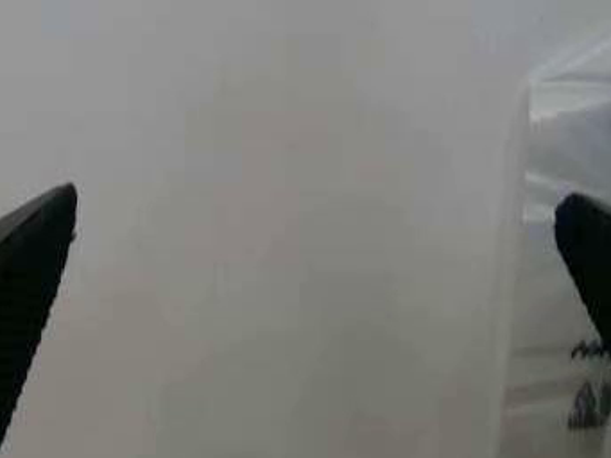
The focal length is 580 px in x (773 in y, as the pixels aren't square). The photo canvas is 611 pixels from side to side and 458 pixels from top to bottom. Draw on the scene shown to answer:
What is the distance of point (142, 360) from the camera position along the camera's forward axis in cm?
47.9

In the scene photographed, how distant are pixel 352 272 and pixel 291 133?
101 mm

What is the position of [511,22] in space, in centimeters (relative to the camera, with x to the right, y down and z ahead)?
(16.4, -12.4, 47.2)

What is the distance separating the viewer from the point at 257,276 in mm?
479

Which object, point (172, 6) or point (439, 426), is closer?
point (172, 6)

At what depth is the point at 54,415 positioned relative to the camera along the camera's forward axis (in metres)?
0.478

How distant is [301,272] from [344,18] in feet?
0.514

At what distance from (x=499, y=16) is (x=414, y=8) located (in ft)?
0.225

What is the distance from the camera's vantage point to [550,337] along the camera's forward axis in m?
0.509

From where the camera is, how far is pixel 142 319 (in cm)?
47.4

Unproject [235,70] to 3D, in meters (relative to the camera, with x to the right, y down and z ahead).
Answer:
(-0.055, -0.093, 0.452)

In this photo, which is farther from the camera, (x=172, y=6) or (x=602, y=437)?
(x=602, y=437)

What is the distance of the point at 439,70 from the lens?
0.471 metres

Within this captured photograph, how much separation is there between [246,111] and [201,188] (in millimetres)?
58

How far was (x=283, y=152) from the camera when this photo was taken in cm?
46.6

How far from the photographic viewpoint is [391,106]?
471mm

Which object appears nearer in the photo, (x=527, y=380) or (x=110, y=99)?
(x=110, y=99)
